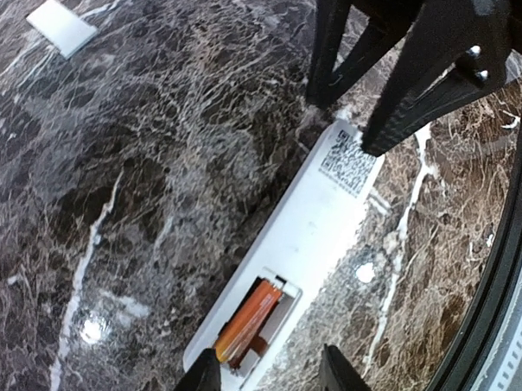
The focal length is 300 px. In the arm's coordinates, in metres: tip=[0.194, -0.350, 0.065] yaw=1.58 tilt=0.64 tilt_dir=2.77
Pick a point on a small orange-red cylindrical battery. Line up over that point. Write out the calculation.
Small orange-red cylindrical battery: at (235, 337)
Where the gripper would land: (251, 336)
Gap right in the image ≈ -0.007 m
Gap up in the image ≈ 0.000 m
Image right, in the arm's axes = (cos(yaw), sin(yaw)) = (cos(1.58), sin(1.58)) = (-0.009, 1.000)
Image up, in the arm's axes = (-sin(yaw), cos(yaw)) = (-1.000, -0.009)
Move = gap right × image right + gap up × image up = -0.007 × (-0.009, 1.000) + 0.000 × (-1.000, -0.009) = (0.000, -0.007) m
New position = tip + move = (0.194, -0.350) + (0.000, -0.007) = (0.194, -0.357) m
Length of the move = √(0.000² + (-0.007)²) = 0.007 m
Lined up already (within 0.02 m)? 0.007 < 0.02, so yes
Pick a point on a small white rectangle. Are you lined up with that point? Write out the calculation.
Small white rectangle: at (53, 20)
Where the gripper would land: (251, 336)
Gap right in the image ≈ -0.132 m
Gap up in the image ≈ 0.185 m
Image right, in the arm's axes = (cos(yaw), sin(yaw)) = (cos(1.58), sin(1.58)) = (-0.009, 1.000)
Image up, in the arm's axes = (-sin(yaw), cos(yaw)) = (-1.000, -0.009)
Move = gap right × image right + gap up × image up = -0.132 × (-0.009, 1.000) + 0.185 × (-1.000, -0.009) = (-0.184, -0.134) m
New position = tip + move = (0.194, -0.350) + (-0.184, -0.134) = (0.010, -0.484) m
Length of the move = √((-0.184)² + (-0.134)²) = 0.228 m
Lined up (within 0.02 m)? 0.228 ≥ 0.02, so no
